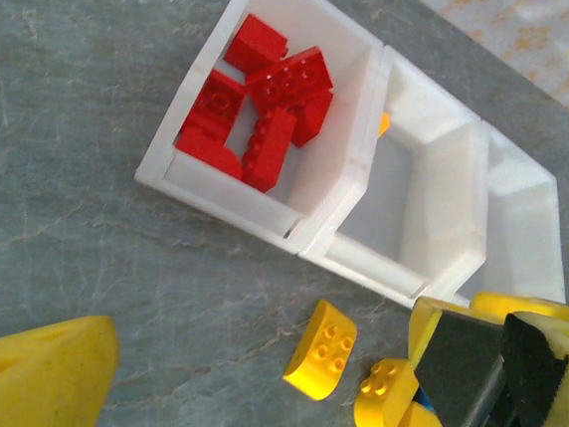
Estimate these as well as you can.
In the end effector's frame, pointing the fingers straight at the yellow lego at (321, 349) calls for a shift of 1 centimeter right and 15 centimeters down.
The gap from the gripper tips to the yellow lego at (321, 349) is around 19 centimeters.
